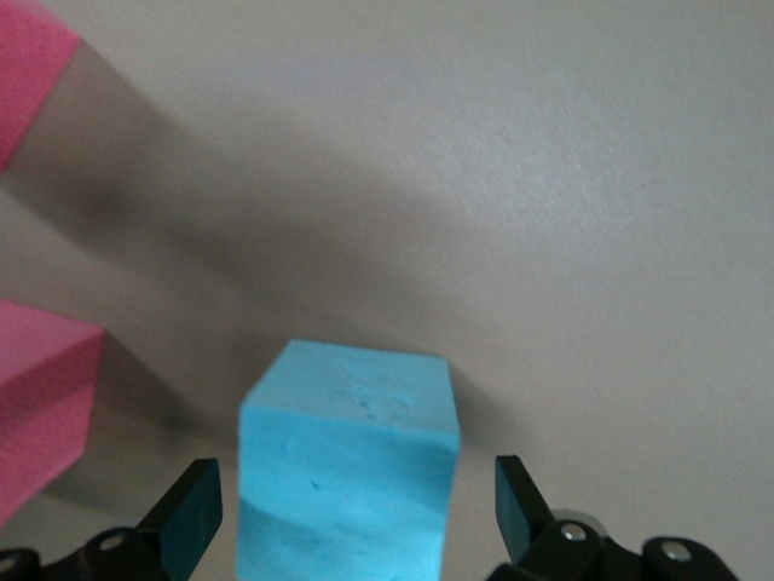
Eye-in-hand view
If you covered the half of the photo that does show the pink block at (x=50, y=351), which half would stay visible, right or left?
right

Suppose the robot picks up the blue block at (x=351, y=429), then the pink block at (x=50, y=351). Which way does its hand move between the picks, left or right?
left

